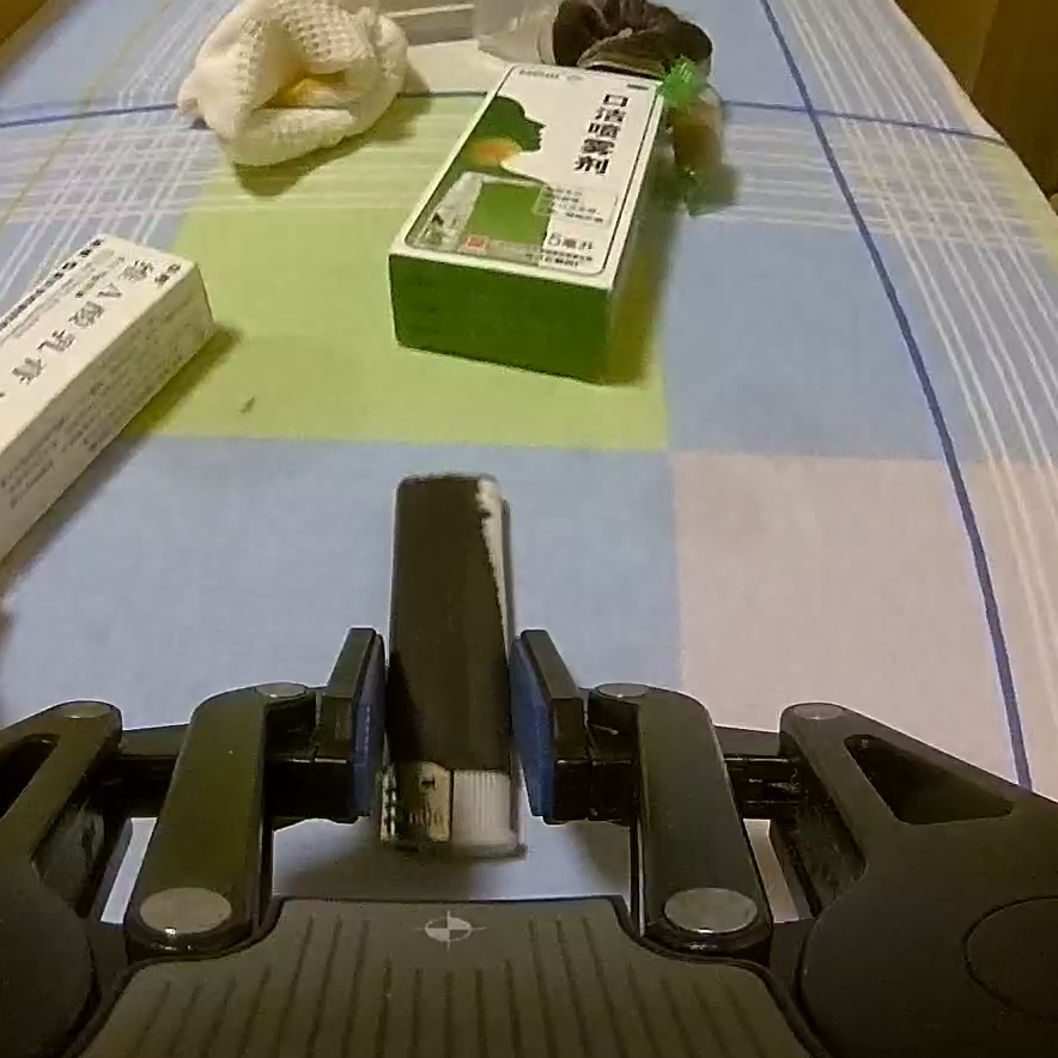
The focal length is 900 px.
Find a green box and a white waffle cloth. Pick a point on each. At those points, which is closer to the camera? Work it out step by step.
Green box: at (511, 266), depth ~ 21.1 cm
White waffle cloth: at (305, 60), depth ~ 28.8 cm
Compare the depths: 21.1 < 28.8
Closer to the camera: green box
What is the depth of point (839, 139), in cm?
30.5
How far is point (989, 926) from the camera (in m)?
0.049
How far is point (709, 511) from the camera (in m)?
0.200
